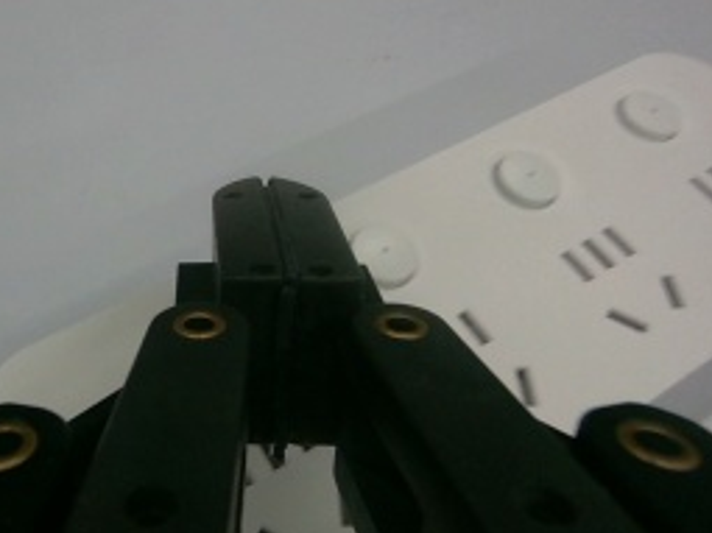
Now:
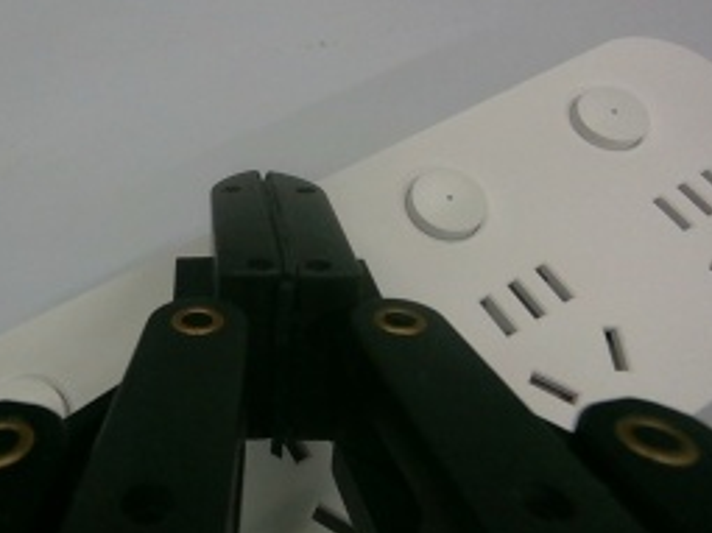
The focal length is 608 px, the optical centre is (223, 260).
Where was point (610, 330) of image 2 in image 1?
[666, 277]
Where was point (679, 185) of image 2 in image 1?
[709, 169]
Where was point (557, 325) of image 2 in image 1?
[624, 273]
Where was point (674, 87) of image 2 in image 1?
[698, 93]
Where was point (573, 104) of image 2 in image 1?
[620, 104]
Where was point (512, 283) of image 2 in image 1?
[587, 241]
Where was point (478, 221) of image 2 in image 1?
[556, 193]
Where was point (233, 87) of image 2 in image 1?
[314, 90]
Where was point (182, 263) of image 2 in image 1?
on the gripper
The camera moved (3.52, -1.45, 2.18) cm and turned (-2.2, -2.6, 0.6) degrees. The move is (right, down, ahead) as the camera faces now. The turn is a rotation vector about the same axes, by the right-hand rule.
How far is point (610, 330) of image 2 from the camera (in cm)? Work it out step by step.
In image 1: (666, 277)
Lens distortion: small
Corrected for the turn = (666, 277) rotated by (2.2, 2.6, -0.6) degrees = (710, 249)
Disparity in x = 710 − 610 = 100 px
Pixels from centre = 710 − 223 = 487 px
Depth = (focal length × move right − pixels from centre × move ahead) / disparity = (608 × 3.52 − 487 × 2.18) / 100 = (2140.16 − 1061.66) / 100 = 1078.5 / 100 = 10.8 cm
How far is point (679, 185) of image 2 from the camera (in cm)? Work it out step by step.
In image 1: (709, 169)
Lens distortion: small
Corrected for the turn = (709, 169) rotated by (2.2, 2.6, -0.6) degrees = (758, 135)
Disparity in x = 758 − 679 = 79 px
Pixels from centre = 758 − 223 = 535 px
Depth = (focal length × move right − pixels from centre × move ahead) / disparity = (608 × 3.52 − 535 × 2.18) / 79 = (2140.16 − 1166.3) / 79 = 973.86 / 79 = 12.3 cm
